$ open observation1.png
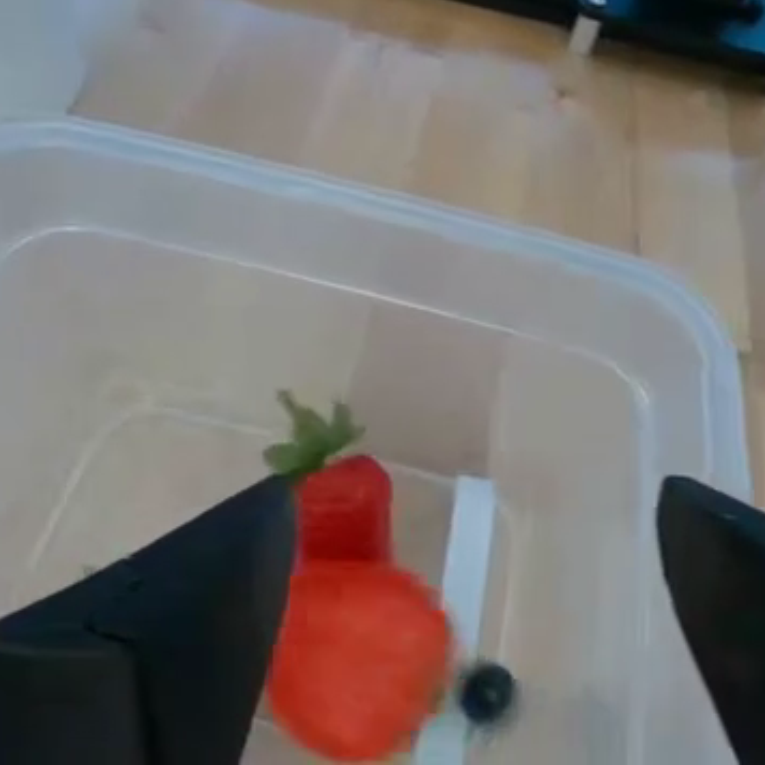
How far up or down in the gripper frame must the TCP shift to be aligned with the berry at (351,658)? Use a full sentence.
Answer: In the gripper's own frame, the berry at (351,658)'s up/down displacement from the approach line is 4 centimeters down.
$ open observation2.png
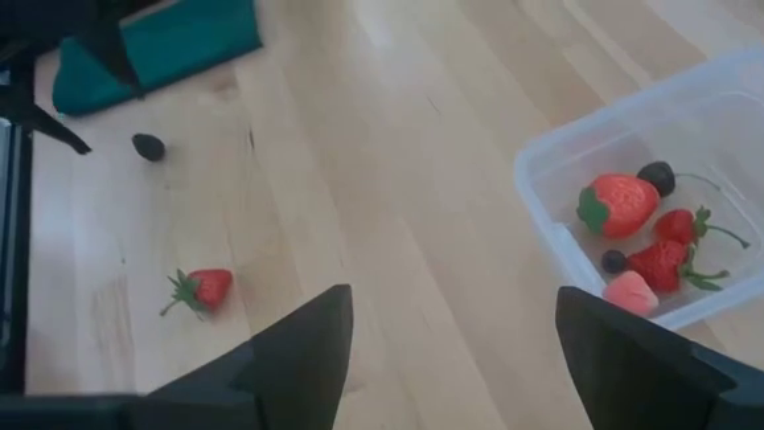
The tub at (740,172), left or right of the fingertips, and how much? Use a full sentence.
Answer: The lateral shift required before the jaws line up with the tub at (740,172) is 22 centimeters right.
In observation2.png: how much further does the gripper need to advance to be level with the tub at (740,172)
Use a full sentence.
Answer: In the gripper's forward direction, the gap from the tips to the tub at (740,172) measures 20 centimeters.
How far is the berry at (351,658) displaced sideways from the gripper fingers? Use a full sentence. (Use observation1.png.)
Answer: In the left-right direction, the berry at (351,658) is displaced from the claw by 2 centimeters left.
